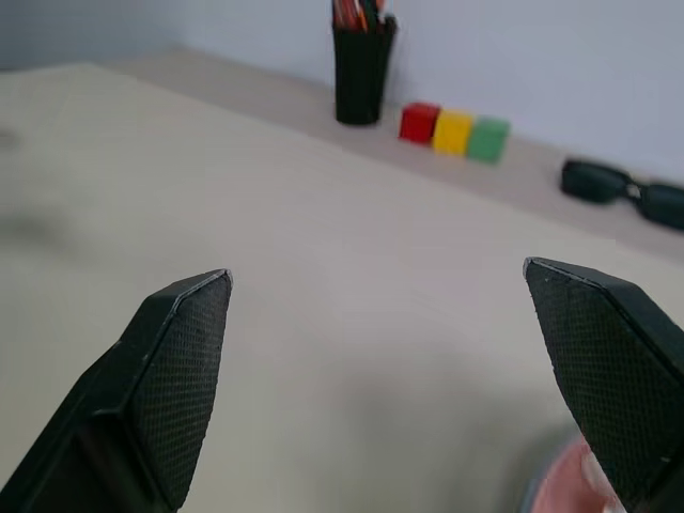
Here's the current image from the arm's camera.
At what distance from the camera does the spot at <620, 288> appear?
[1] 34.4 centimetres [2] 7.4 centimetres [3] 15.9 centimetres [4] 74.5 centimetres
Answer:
[2]
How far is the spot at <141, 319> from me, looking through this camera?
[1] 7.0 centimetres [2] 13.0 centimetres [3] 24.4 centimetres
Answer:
[1]
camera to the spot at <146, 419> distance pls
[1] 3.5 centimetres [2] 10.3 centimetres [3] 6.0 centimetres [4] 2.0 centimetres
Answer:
[3]
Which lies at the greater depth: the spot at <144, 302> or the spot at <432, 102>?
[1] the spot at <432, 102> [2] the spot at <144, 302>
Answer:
[1]
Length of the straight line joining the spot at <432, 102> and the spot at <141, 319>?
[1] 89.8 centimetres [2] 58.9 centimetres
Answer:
[2]
